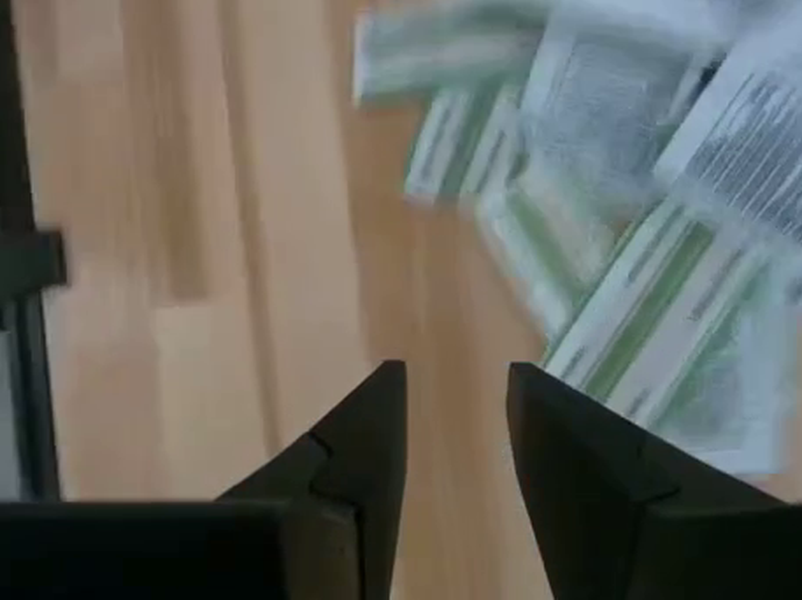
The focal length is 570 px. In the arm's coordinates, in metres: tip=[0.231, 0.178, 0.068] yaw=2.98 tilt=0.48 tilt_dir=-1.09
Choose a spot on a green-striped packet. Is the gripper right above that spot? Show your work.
Green-striped packet: at (460, 41)
Going straight down, the gripper lands at: (511, 346)
Offset right in the image: about -0.015 m
Offset up in the image: about 0.101 m
Image right, in the arm's axes = (cos(yaw), sin(yaw)) = (cos(2.98), sin(2.98)) = (-0.987, 0.161)
Image up, in the arm's axes = (-sin(yaw), cos(yaw)) = (-0.161, -0.987)
Move = offset right * image right + offset up * image up = -0.015 * (-0.987, 0.161) + 0.101 * (-0.161, -0.987) = (-0.001, -0.102) m
New position = tip + move = (0.231, 0.178) + (-0.001, -0.102) = (0.230, 0.076) m
Distance to move = sqrt((-0.001)^2 + (-0.102)^2) = 0.102 m
Lined up (within 0.02 m)? 0.102 >= 0.02, so no
